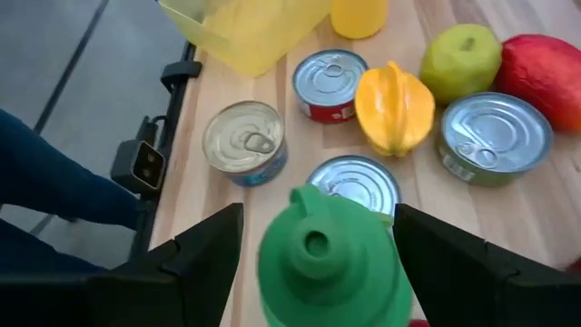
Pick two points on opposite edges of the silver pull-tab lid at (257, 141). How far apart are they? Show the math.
True size ≈ 3.4 cm
Edges: (244, 139), (275, 146)
Size in the image = √((275 − 244)² + (146 − 139)²) = 32 px
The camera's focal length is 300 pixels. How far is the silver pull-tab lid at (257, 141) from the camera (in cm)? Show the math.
Distance from the camera = focal length × true size ÷ size in the image = 300 × 3.4 ÷ 32 = 31.9 cm
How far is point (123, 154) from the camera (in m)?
0.305
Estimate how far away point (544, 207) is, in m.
0.255
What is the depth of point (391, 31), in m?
0.389
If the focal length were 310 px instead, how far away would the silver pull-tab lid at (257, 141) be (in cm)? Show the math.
Distance from the camera = focal length × true size ÷ size in the image = 310 × 3.4 ÷ 32 = 32.9 cm
